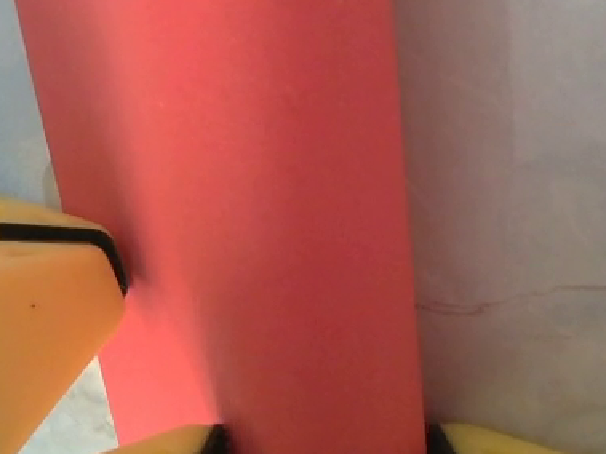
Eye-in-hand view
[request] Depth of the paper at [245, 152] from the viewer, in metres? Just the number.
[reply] 0.072
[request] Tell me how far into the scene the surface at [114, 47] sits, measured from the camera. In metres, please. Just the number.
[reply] 0.093
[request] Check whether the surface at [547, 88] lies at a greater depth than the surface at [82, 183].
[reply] no
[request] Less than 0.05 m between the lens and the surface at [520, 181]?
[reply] no
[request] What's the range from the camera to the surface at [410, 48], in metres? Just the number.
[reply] 0.075
